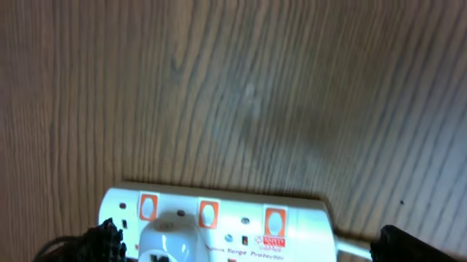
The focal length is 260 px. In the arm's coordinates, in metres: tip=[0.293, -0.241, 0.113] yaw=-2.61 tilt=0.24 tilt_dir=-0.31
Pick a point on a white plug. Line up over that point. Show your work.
White plug: at (164, 248)
Going straight down, the gripper lands at: (278, 149)
Offset right in the picture ≈ -0.074 m
Offset up in the picture ≈ -0.059 m
Picture right, in the arm's axes = (cos(yaw), sin(yaw)) = (cos(-2.61), sin(-2.61)) = (-0.862, -0.507)
Picture up, in the arm's axes = (-sin(yaw), cos(yaw)) = (0.507, -0.862)
Move = offset right × picture right + offset up × picture up = -0.074 × (-0.862, -0.507) + (-0.059) × (0.507, -0.862) = (0.034, 0.088) m
New position = tip + move = (0.293, -0.241) + (0.034, 0.088) = (0.327, -0.153) m
Distance to move = √(0.034² + 0.088²) = 0.094 m
Lined up before the move (within 0.02 m)? 0.094 ≥ 0.02, so no
